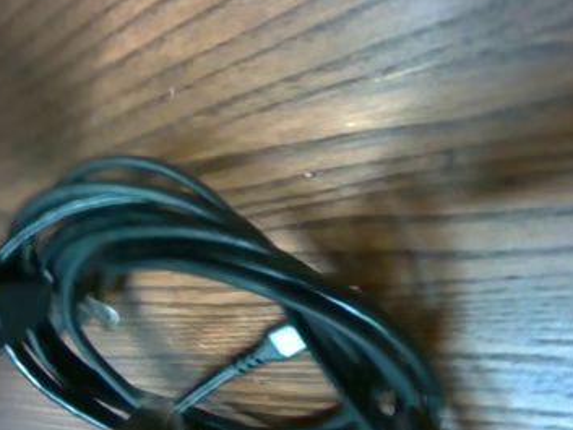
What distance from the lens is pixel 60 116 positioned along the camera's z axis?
6.87 inches

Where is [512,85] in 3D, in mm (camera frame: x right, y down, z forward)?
(48, -27, 111)

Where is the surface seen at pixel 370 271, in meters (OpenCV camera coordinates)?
(0.023, 0.015, 0.141)

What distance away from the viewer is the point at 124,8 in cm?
14.9

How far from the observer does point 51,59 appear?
0.168m

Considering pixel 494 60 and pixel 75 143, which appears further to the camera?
pixel 75 143

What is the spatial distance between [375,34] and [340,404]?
0.352ft

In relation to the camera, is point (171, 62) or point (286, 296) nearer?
point (286, 296)

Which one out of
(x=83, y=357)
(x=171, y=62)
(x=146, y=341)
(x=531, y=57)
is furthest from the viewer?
(x=146, y=341)

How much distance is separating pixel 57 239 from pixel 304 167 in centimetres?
7.1

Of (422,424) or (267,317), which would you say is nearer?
(422,424)

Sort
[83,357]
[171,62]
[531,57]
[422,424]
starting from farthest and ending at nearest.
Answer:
[83,357] > [171,62] > [531,57] > [422,424]

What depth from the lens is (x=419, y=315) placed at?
0.455 ft

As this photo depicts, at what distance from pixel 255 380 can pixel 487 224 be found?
0.308 ft

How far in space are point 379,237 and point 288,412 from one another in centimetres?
7.4

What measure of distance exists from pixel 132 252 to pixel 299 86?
59mm

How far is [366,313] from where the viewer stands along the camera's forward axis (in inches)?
4.84

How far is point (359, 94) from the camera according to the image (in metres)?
0.127

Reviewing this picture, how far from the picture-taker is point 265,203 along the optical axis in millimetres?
149

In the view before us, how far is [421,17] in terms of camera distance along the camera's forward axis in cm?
11.5

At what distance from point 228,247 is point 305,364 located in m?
0.058

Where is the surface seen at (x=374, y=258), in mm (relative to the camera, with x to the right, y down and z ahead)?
(23, 12, 139)

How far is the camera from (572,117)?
10.8 cm
